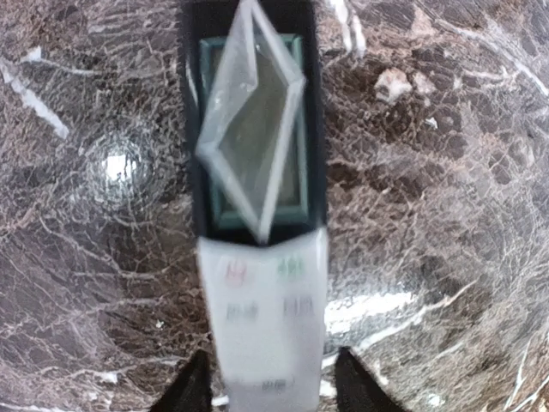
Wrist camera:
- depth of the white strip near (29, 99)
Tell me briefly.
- Roughly 8.4 cm from the viewpoint.
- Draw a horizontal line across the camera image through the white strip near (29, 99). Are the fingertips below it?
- Yes.
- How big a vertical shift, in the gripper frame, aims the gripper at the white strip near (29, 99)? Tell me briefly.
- 9.2 cm up relative to the gripper axis.
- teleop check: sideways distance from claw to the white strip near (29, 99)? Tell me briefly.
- It comes to 9.6 cm to the left.
